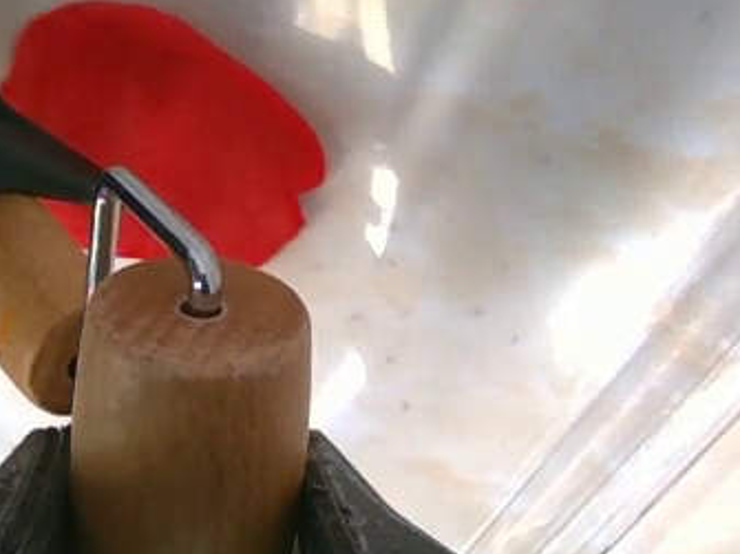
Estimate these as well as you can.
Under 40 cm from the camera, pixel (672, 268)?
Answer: yep
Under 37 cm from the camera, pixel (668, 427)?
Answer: yep
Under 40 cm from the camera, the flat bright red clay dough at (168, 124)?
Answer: yep
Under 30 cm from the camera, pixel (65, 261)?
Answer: yep
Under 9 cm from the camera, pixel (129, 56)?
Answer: nope
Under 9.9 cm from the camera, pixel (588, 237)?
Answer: nope
